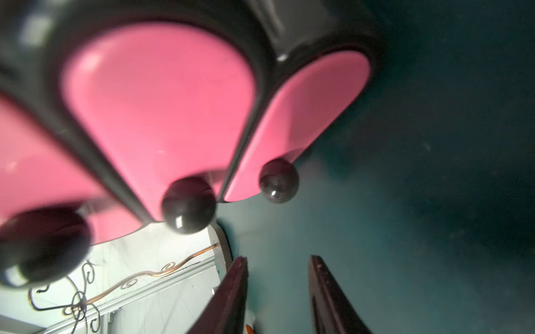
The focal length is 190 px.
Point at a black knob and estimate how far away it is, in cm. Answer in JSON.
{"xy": [279, 176], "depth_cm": 12.2}
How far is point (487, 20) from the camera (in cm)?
6.4
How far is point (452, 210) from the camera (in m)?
0.08
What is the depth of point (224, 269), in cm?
49.8
